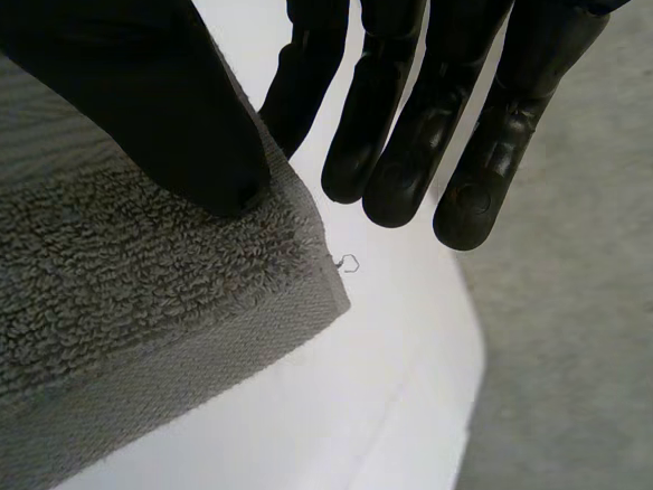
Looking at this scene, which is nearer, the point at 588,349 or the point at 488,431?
the point at 588,349

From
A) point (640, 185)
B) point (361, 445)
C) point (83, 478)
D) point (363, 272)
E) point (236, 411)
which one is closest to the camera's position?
point (83, 478)

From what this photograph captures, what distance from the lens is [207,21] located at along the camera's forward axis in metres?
0.286

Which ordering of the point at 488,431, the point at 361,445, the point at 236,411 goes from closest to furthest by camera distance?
the point at 236,411
the point at 361,445
the point at 488,431

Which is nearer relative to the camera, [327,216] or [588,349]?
[327,216]

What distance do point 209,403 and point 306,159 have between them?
200 millimetres

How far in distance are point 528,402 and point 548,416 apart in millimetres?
33

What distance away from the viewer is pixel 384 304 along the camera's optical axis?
393 millimetres

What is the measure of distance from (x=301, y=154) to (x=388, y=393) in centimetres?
20.4

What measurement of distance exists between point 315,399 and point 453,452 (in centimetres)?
23.0

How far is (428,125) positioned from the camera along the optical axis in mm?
124

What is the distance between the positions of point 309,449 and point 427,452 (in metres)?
0.171

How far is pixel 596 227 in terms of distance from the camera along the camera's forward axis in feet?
1.715

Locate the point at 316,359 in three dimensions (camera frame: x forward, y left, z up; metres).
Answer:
(0.294, 0.006, -0.076)

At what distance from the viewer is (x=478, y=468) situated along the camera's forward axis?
0.712m

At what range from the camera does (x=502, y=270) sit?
1.941 feet

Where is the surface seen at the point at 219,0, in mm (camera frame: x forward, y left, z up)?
(304, 75, 171)

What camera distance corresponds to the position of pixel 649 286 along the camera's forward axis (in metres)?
0.517

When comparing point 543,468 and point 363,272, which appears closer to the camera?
point 363,272

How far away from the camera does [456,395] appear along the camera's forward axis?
484 millimetres

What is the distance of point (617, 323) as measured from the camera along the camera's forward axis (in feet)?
1.792

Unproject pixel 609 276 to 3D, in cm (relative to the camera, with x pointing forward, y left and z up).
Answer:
(53.3, -34.6, -3.9)

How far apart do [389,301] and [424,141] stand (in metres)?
0.293
